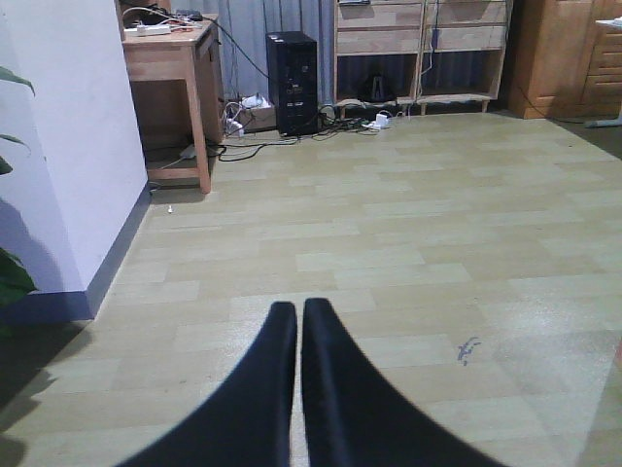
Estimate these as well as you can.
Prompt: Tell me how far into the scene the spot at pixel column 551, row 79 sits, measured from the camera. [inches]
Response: It's about 128 inches away.

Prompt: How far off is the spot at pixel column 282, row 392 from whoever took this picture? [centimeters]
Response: The spot at pixel column 282, row 392 sits about 8 centimeters away.

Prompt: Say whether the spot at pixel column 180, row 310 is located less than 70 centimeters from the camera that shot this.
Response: Nope

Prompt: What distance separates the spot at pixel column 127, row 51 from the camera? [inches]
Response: 82 inches or so.

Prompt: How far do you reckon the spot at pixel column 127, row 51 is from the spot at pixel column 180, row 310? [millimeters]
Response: ~1191 millimeters

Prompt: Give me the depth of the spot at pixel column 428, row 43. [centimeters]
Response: Approximately 326 centimeters.

